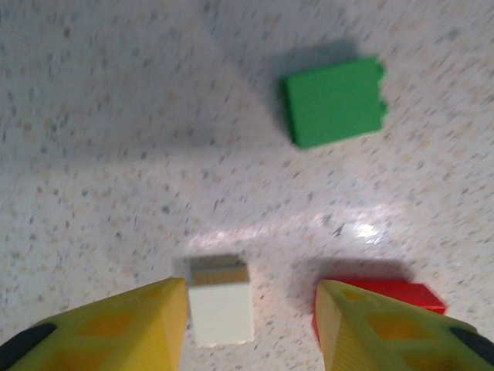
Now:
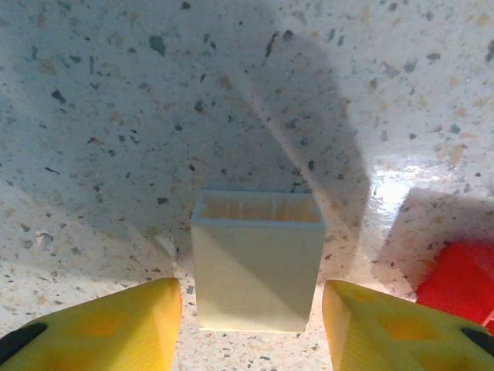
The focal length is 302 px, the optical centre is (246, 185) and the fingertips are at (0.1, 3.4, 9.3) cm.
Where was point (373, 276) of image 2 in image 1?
[288, 304]
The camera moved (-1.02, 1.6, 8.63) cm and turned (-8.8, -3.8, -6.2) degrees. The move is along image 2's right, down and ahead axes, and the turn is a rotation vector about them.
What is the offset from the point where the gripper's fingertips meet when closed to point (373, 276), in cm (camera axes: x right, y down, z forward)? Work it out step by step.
In image 1: (288, 304)
Lens distortion: small
Without the rotation = (288, 304) rotated by (8.8, 3.8, 6.2) degrees = (296, 259)
Shift in x = 296 - 373 = -77 px
Pixels from centre = 296 - 246 = 50 px
Depth = (focal length * move right - pixels from centre * move ahead) / shift = (302 * (-1.02) - 50 * 8.63) / (-77) = (-308.04 - 431.5) / (-77) = -739.54 / (-77) = 9.6 cm
Right of the camera = (x - centre x) * depth / focal length = (373 - 246) * 9.6 / 302 = 4.0 cm
Down from the camera = (y - centre y) * depth / focal length = (276 - 185) * 9.6 / 302 = 2.9 cm
From the fingertips = (right, down, depth) - fingertips = (4.0, 2.9, 9.6) - (0.1, 3.4, 9.3) = (3.9, -0.5, 0.3) cm
Between the fingers? maybe
